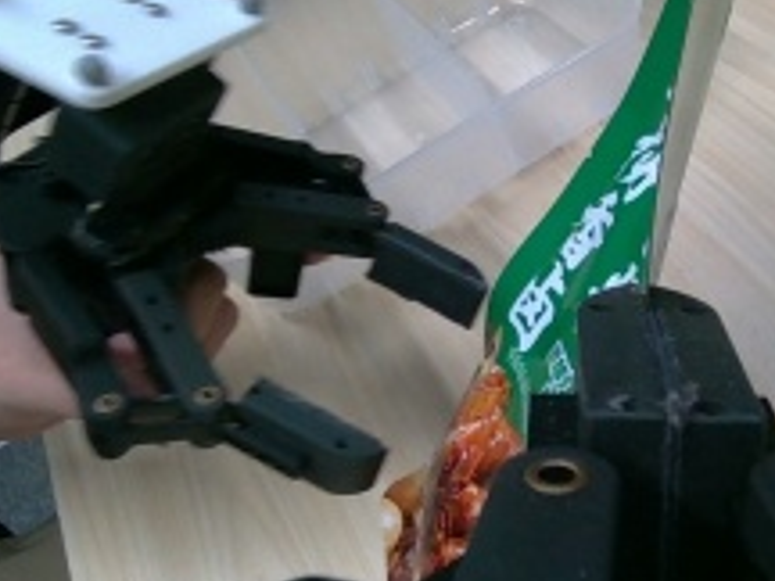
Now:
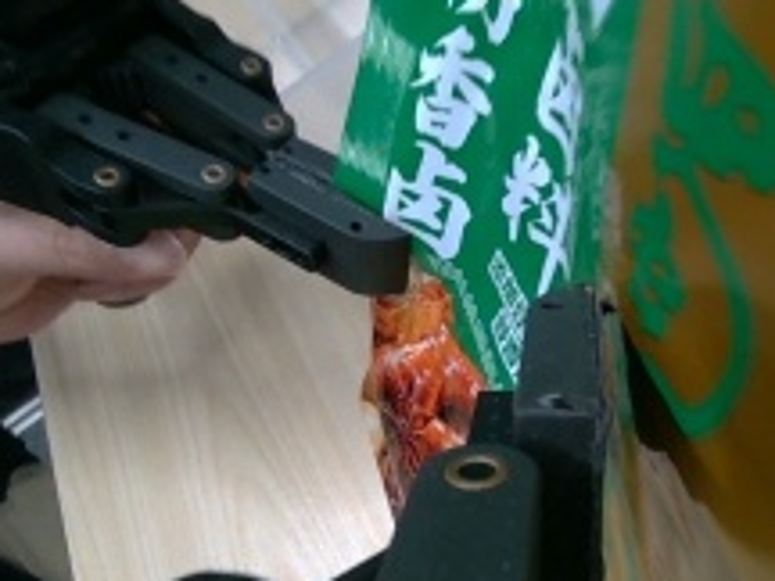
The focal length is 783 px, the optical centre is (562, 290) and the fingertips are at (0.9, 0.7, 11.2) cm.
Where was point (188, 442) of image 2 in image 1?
[208, 539]
